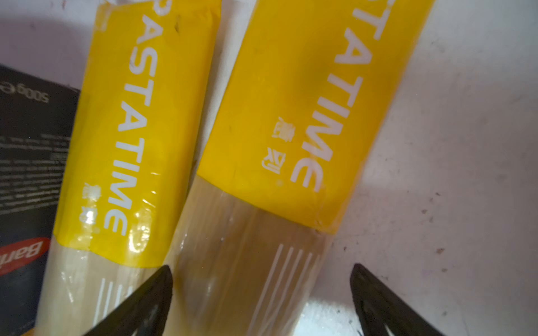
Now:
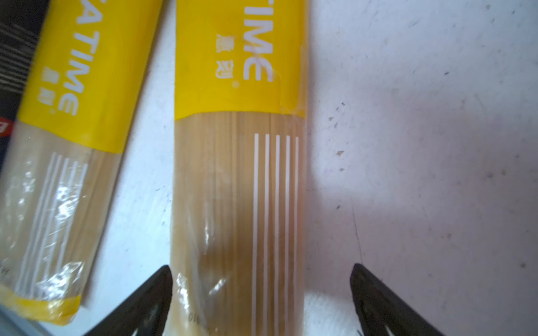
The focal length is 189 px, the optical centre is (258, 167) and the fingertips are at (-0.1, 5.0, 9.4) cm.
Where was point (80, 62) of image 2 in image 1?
[125, 173]
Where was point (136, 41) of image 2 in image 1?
[184, 139]
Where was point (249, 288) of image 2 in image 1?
out of view
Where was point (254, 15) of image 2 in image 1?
[326, 109]
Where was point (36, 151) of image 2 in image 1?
[80, 277]
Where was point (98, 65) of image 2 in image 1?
[146, 174]
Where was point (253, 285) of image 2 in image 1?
out of view
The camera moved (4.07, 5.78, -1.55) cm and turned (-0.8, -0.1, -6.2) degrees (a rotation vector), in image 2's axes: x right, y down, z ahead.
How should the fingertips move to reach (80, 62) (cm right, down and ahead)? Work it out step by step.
Same point in image 1: (125, 173)
Lens distortion: small
Corrected for the turn = (125, 173) rotated by (0.8, 0.1, 6.2) degrees = (126, 156)
Disparity in y = 156 - 62 = 94 px
Pixels from centre = 156 - 167 = -11 px
Depth = (focal length · move down - pixels from centre · move ahead) / disparity = (189 · 5.78 - (-11) · (-1.55)) / 94 = (1092.42 - 17.05) / 94 = 1075.37 / 94 = 11.4 cm
Right of the camera ≈ -10.7 cm
Down from the camera ≈ -6.0 cm
From the fingertips = (right, down, depth) - fingertips = (-10.7, -6.0, 11.4) - (-0.1, 5.0, 9.4) = (-10.6, -11.0, 2.0) cm
Would the fingertips close on that exact spot? no
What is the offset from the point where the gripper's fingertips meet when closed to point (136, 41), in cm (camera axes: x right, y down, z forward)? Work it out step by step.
Same point in image 1: (184, 139)
Lens distortion: small
Corrected for the turn = (184, 139) rotated by (0.8, 0.1, 6.2) degrees = (188, 128)
Disparity in y = 128 - 41 = 87 px
Pixels from centre = 128 - 167 = -39 px
Depth = (focal length · move down - pixels from centre · move ahead) / disparity = (189 · 5.78 - (-39) · (-1.55)) / 87 = (1092.42 - 60.45) / 87 = 1031.97 / 87 = 11.9 cm
Right of the camera ≈ -7.7 cm
Down from the camera ≈ -7.5 cm
From the fingertips = (right, down, depth) - fingertips = (-7.7, -7.5, 11.9) - (-0.1, 5.0, 9.4) = (-7.6, -12.5, 2.5) cm
Would the fingertips close on that exact spot? no
